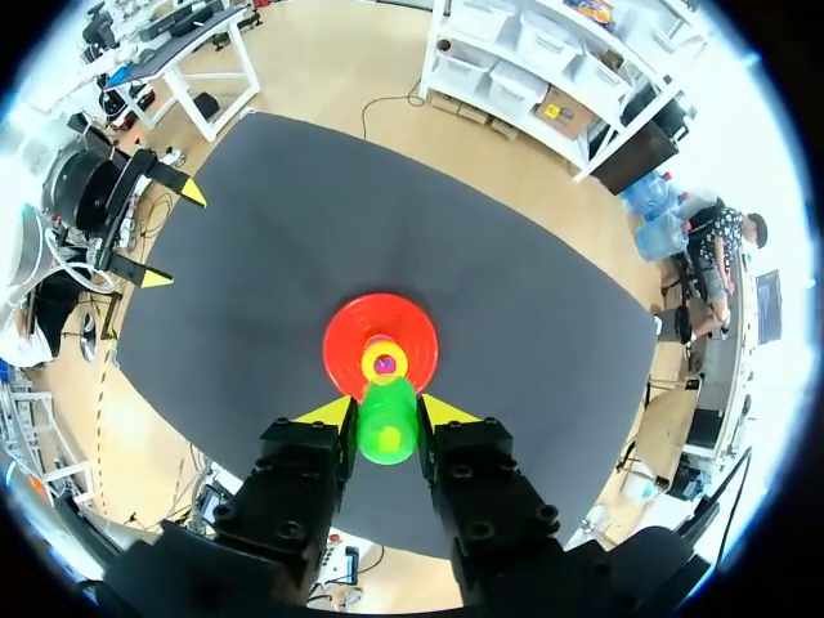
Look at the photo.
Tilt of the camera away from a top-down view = 9°
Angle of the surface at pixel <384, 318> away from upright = 87°
